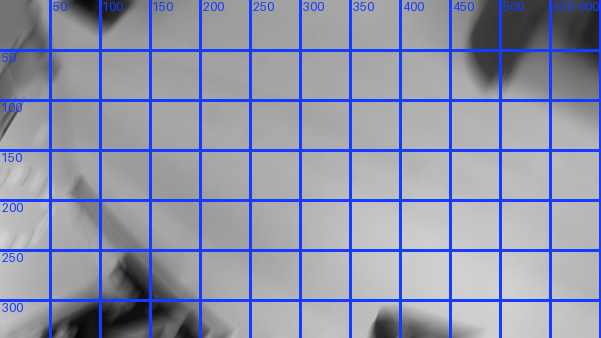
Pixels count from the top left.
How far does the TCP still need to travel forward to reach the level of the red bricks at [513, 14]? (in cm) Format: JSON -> {"result_cm": 4.9}
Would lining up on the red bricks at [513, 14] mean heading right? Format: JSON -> {"result": true}
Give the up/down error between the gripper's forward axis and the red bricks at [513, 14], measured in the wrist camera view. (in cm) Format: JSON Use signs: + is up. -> {"up_cm": 8.7}
